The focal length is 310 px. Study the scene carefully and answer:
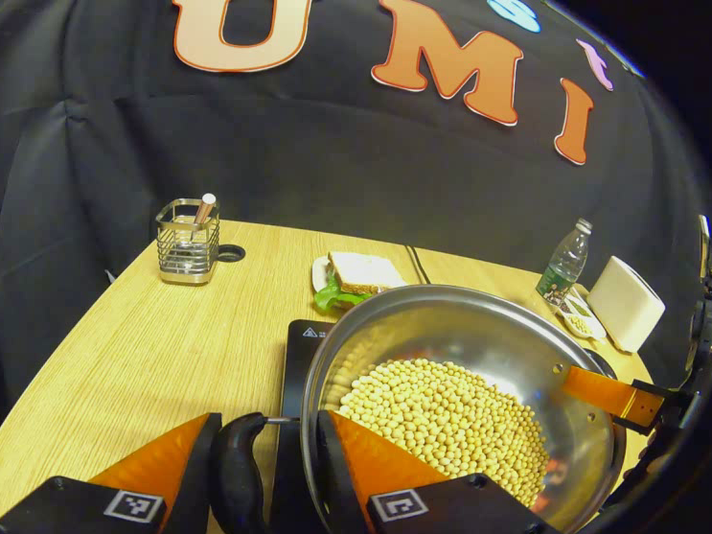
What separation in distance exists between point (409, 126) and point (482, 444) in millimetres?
600

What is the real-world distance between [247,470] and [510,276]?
70.6 cm

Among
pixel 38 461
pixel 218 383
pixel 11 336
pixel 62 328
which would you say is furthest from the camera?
pixel 62 328

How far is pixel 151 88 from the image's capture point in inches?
17.10

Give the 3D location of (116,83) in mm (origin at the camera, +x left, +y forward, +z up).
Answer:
(462, 400, 486)

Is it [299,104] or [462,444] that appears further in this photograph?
[299,104]

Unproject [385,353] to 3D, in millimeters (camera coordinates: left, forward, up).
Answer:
(-24, 213, -69)

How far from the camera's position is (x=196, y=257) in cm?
33.4

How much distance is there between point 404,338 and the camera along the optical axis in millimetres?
222

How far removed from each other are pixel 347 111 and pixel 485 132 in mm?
312

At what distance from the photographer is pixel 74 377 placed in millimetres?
156

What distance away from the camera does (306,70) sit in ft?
1.56

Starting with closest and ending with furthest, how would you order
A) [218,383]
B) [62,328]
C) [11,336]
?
[218,383] → [11,336] → [62,328]

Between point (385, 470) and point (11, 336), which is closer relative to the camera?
point (385, 470)

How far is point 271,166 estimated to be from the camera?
578 millimetres

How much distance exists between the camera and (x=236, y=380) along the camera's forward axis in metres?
0.24

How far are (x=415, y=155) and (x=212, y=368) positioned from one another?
575mm

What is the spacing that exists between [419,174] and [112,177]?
2.232ft

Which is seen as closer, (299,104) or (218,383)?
(218,383)

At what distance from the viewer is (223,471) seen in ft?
0.27

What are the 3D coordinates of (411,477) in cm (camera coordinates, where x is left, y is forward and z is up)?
(-2.5, 7.8, -7.6)

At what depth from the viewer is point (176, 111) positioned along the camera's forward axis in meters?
0.48

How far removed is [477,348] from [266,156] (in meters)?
0.54
